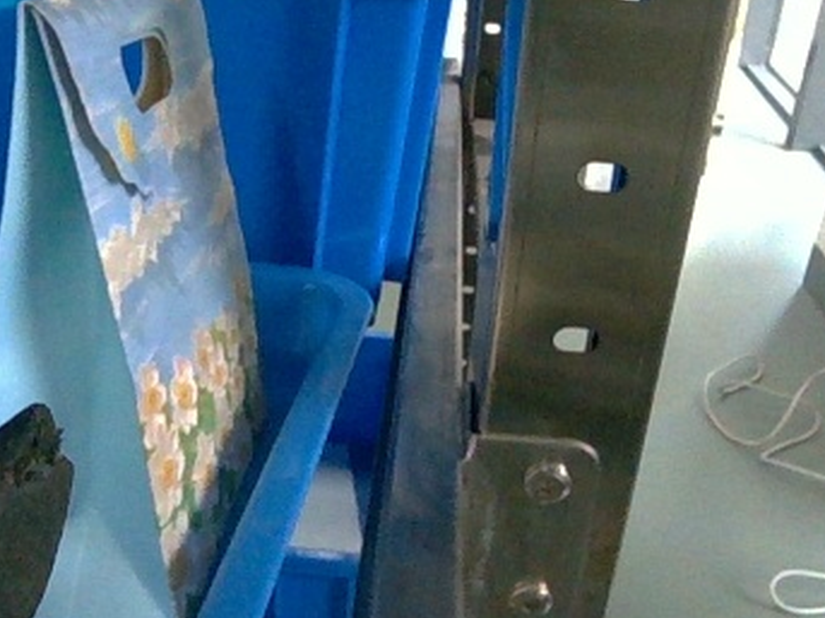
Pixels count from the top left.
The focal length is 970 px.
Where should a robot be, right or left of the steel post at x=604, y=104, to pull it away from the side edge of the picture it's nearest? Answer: left
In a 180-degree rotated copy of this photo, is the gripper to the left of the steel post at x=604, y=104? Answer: no
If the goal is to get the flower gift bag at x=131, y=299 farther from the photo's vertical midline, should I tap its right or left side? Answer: right
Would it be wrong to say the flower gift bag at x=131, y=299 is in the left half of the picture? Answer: no
